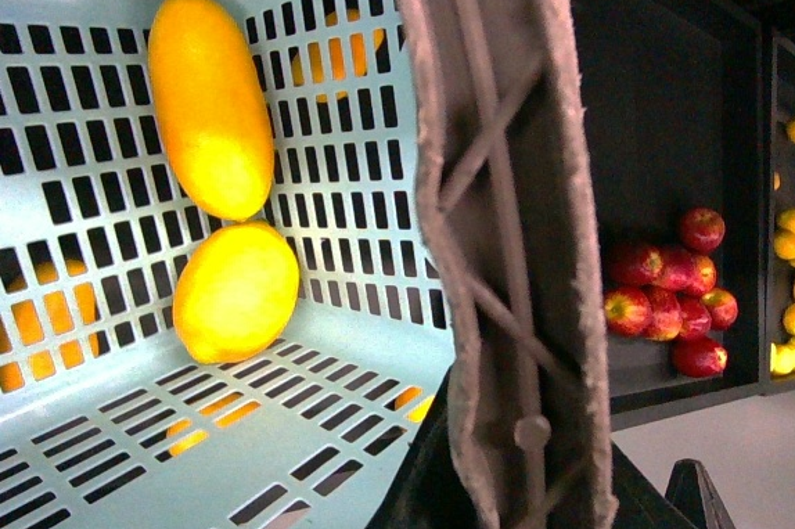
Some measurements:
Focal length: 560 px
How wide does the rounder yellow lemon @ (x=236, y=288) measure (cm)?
About 7 centimetres.

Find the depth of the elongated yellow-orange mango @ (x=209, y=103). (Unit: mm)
About 256 millimetres.

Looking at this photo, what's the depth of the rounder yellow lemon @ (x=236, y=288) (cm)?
About 28 centimetres.

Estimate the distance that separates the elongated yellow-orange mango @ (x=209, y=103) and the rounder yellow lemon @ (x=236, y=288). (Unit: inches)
About 4 inches.

